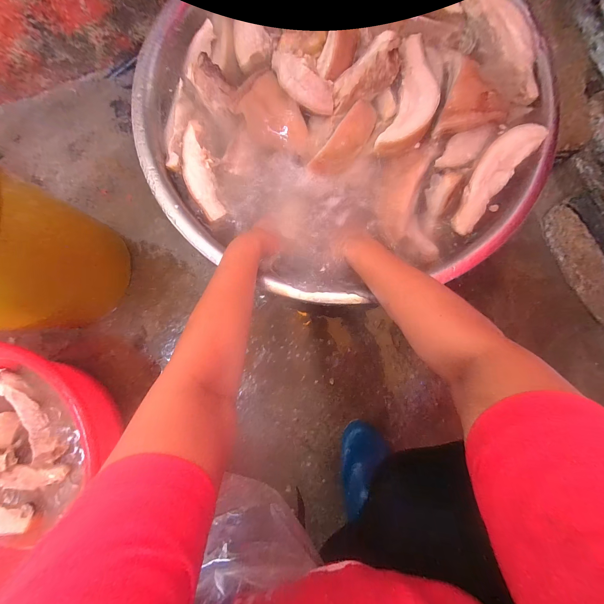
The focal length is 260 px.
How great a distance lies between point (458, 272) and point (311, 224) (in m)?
0.22

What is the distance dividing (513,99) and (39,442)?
40.80 inches

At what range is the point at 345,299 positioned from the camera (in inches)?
14.62

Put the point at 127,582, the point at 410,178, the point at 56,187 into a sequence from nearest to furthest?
the point at 127,582, the point at 410,178, the point at 56,187

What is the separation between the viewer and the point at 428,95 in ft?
1.29

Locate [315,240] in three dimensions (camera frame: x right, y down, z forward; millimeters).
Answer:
(20, -90, 379)

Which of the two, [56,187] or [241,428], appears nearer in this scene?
[241,428]

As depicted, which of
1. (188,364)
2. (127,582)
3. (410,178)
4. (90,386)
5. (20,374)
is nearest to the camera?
(127,582)

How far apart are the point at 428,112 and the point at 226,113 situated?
1.080ft

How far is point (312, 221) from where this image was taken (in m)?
0.39

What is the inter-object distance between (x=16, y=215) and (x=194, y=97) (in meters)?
0.32

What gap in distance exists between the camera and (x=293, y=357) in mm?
553

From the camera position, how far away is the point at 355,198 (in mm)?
400

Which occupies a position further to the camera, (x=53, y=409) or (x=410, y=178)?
(x=53, y=409)

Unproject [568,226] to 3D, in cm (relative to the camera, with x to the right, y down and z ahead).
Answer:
(55.9, -15.9, 54.2)

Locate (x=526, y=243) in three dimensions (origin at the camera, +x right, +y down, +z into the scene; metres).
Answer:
(0.464, -0.121, 0.535)

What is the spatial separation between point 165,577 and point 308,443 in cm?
42.7

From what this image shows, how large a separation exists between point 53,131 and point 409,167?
0.81 metres

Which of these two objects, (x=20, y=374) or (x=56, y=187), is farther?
(x=56, y=187)

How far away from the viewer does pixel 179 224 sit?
15.49 inches

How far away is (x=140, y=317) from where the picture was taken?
57.5 cm

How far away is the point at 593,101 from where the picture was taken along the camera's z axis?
52.7 centimetres

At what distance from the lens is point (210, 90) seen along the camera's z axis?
0.43m
